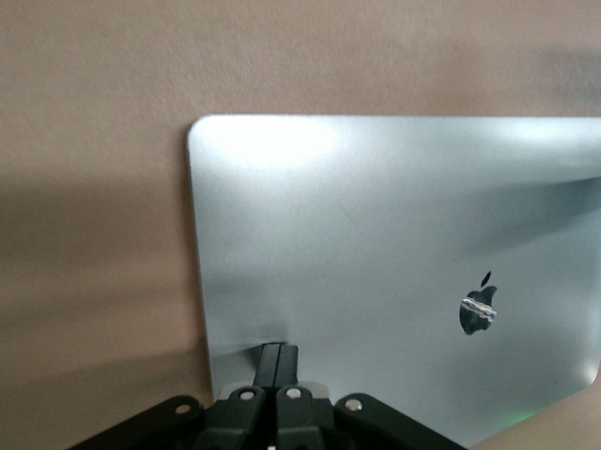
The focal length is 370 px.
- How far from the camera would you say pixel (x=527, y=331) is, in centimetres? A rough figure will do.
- 25 centimetres
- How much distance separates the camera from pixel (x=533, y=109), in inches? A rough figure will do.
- 8 inches
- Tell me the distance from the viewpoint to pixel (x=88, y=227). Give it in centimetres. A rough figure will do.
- 13 centimetres
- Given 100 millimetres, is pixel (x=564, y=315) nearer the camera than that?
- no
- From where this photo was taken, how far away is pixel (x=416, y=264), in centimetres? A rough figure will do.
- 19 centimetres
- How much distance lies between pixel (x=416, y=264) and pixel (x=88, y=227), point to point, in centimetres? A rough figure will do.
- 15 centimetres
